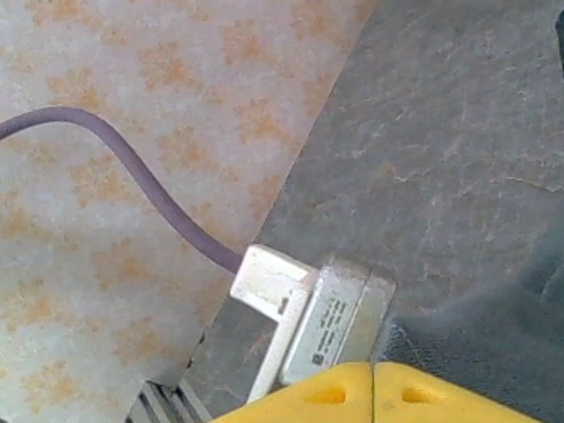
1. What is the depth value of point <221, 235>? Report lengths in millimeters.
764
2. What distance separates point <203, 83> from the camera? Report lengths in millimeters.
719
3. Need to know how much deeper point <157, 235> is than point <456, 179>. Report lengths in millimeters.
272
